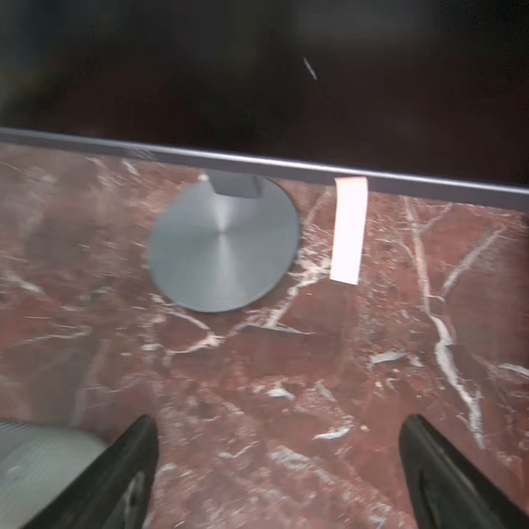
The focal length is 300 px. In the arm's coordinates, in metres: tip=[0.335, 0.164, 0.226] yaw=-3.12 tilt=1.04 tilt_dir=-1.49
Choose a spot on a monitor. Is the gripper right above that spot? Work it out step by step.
Monitor: at (320, 92)
Where the gripper would land: (303, 452)
Offset right in the picture ≈ 0.022 m
Offset up in the picture ≈ 0.134 m
Picture right, in the arm's axes = (cos(yaw), sin(yaw)) = (cos(-3.12), sin(-3.12)) = (-1.000, -0.022)
Picture up, in the arm's axes = (-sin(yaw), cos(yaw)) = (0.022, -1.000)
Move = offset right × picture right + offset up × picture up = 0.022 × (-1.000, -0.022) + 0.134 × (0.022, -1.000) = (-0.019, -0.134) m
Target = tip + move = (0.335, 0.164) + (-0.019, -0.134) = (0.316, 0.030) m
Length of the move = √((-0.019)² + (-0.134)²) = 0.135 m
Lined up (within 0.02 m)? 0.135 ≥ 0.02, so no
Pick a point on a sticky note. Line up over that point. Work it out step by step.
Sticky note: at (349, 230)
Where the gripper would land: (303, 452)
Offset right in the picture ≈ 0.042 m
Offset up in the picture ≈ 0.116 m
Picture right, in the arm's axes = (cos(yaw), sin(yaw)) = (cos(-3.12), sin(-3.12)) = (-1.000, -0.022)
Picture up, in the arm's axes = (-sin(yaw), cos(yaw)) = (0.022, -1.000)
Move = offset right × picture right + offset up × picture up = 0.042 × (-1.000, -0.022) + 0.116 × (0.022, -1.000) = (-0.039, -0.117) m
Target = tip + move = (0.335, 0.164) + (-0.039, -0.117) = (0.296, 0.047) m
Length of the move = √((-0.039)² + (-0.117)²) = 0.123 m
Lined up already (within 0.02 m)? 0.123 ≥ 0.02, so no
